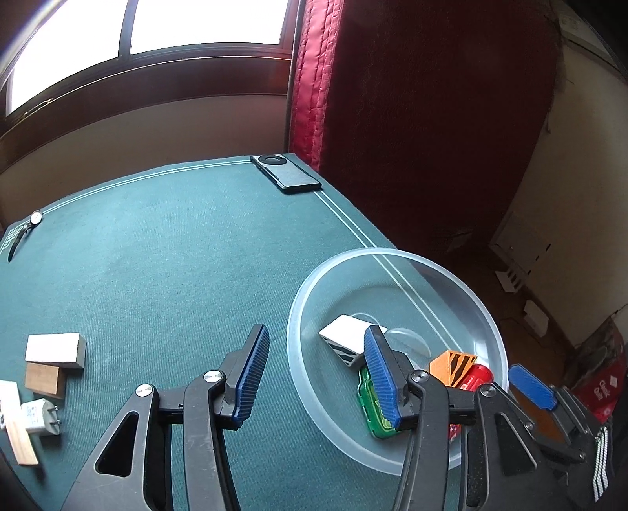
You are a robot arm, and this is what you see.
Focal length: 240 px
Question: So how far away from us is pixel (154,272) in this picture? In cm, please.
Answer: 21.8 cm

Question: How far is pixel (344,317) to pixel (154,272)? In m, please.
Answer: 0.204 m

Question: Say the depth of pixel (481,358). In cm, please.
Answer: 20.5 cm

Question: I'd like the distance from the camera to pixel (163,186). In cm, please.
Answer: 33.7 cm

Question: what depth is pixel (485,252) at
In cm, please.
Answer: 160.5 cm

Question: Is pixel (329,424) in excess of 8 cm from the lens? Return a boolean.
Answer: True

